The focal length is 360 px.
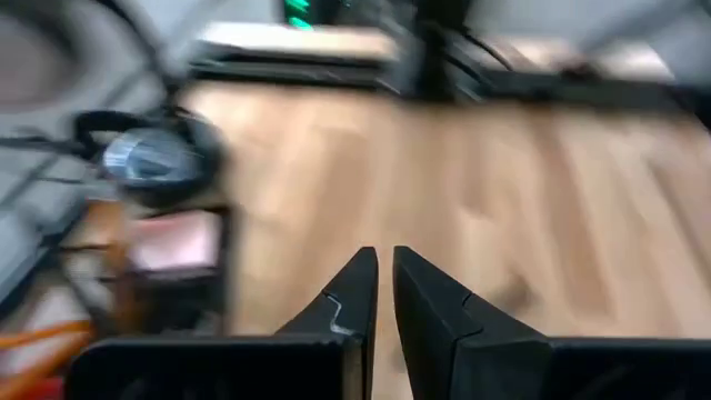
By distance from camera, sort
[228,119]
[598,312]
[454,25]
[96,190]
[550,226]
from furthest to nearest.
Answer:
[228,119] > [454,25] > [96,190] > [550,226] > [598,312]

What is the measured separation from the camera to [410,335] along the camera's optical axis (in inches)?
3.31

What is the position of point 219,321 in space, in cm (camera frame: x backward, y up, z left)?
(-30.7, -10.1, 11.9)

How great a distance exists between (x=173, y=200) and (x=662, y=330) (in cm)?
48.6

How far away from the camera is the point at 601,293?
0.33 m

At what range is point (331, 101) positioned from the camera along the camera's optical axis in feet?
1.72

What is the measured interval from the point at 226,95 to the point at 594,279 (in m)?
0.53

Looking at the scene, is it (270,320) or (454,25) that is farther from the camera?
(454,25)

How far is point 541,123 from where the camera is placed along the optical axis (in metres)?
0.48

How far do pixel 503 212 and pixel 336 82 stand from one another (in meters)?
0.31

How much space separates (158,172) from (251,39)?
0.35 meters

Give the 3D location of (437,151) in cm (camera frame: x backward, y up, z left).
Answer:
(-45.3, 6.5, -10.0)

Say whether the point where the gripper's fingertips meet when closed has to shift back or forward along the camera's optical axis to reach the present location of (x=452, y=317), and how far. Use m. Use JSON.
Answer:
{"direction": "back", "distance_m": 0.045}

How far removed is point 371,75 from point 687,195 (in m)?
0.42

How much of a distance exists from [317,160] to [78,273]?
27.4 centimetres

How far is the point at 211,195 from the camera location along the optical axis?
16.25 inches

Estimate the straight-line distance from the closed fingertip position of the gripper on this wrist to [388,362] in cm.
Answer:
21.7

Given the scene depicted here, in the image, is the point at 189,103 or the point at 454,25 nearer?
the point at 454,25

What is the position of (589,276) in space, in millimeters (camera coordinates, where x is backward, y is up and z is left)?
(-340, -69, -221)

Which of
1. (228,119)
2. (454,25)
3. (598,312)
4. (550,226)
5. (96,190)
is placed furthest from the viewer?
(228,119)

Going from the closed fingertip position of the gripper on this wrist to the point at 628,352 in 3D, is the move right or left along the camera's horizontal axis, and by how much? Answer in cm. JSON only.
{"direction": "right", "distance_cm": 1.7}

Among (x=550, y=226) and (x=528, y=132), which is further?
(x=528, y=132)

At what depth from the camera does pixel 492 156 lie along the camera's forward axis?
1.462 ft

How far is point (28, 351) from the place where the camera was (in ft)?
0.97

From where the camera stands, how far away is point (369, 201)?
40.4 centimetres

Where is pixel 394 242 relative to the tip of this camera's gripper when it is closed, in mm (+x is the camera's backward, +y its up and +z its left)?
(-259, -21, -28)

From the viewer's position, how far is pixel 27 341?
30.3cm
